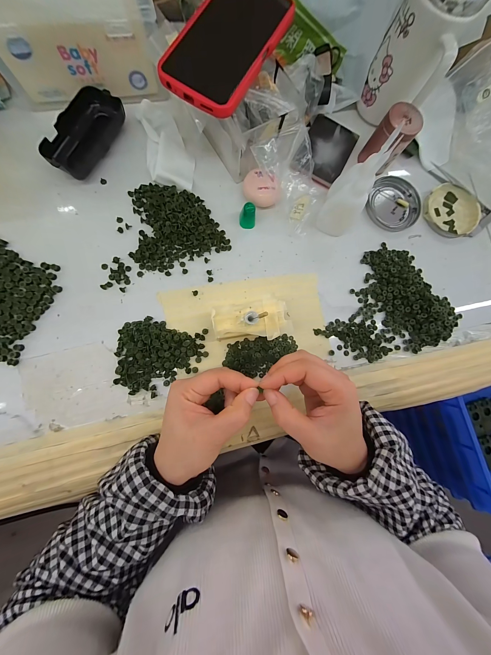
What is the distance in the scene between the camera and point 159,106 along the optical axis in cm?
30.0

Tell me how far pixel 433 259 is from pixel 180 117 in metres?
0.399

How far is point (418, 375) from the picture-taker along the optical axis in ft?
0.968

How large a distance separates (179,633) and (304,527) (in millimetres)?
118

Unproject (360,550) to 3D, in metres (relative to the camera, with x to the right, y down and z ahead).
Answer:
(0.099, 0.190, 0.195)

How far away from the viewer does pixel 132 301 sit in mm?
273

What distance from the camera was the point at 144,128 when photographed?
29.2cm

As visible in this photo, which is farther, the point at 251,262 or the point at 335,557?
the point at 251,262

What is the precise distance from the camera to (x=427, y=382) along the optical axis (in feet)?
0.967

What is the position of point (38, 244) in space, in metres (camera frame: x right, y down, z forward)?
(-0.241, -0.098, 0.267)

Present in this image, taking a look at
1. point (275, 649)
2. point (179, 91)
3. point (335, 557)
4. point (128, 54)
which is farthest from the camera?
point (128, 54)

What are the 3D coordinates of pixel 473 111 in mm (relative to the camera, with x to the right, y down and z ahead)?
(311, -295, 310)

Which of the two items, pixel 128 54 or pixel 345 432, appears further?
pixel 128 54

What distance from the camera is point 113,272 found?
27.1 centimetres

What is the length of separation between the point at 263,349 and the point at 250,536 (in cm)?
17.7

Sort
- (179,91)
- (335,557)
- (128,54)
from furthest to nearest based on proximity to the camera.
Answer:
1. (128,54)
2. (179,91)
3. (335,557)

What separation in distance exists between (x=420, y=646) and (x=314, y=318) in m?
0.263

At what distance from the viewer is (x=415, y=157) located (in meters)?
0.339

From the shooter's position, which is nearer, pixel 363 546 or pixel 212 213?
pixel 363 546

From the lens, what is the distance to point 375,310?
11.97 inches

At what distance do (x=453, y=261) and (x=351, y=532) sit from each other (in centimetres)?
36.9

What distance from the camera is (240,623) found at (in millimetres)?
152

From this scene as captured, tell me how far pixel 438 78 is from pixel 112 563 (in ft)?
1.969
